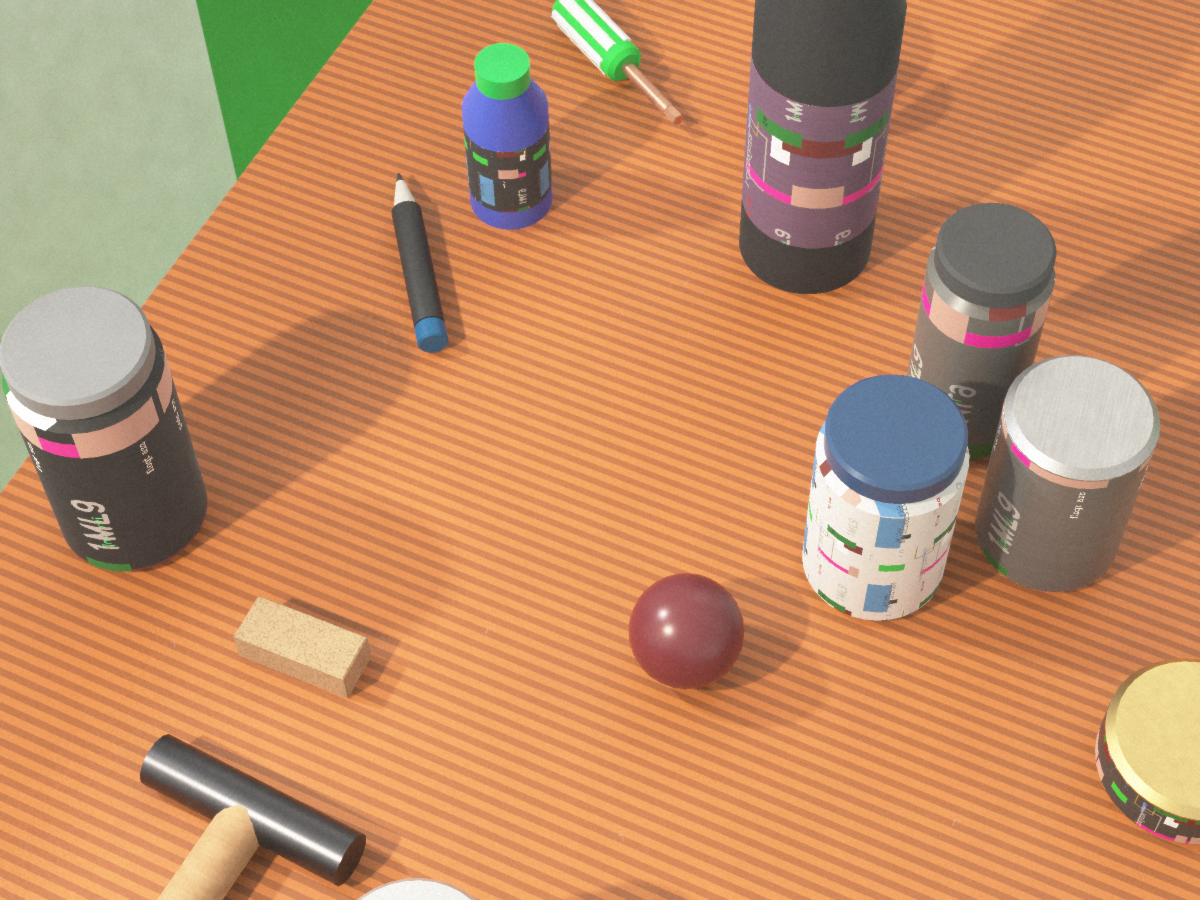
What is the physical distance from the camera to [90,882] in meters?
0.98

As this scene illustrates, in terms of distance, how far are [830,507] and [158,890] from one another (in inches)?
14.34

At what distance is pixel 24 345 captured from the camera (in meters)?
0.97

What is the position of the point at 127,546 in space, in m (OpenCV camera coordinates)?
(-0.238, 0.049, 1.050)

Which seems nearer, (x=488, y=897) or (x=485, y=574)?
(x=488, y=897)

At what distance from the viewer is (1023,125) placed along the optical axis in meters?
1.25

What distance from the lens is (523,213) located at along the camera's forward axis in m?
1.20

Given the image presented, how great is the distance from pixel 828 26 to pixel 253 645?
1.360 feet

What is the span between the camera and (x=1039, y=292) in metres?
1.00

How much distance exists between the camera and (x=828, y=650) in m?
1.04

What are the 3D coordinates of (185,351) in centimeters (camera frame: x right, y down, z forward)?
(-23.0, -5.5, 115.8)

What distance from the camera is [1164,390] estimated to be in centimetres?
113.5

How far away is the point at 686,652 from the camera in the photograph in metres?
0.99

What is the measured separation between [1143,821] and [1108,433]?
0.18 metres

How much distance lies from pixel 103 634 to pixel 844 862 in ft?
1.27

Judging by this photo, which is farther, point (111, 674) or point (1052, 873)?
point (111, 674)

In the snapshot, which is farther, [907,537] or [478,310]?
[478,310]
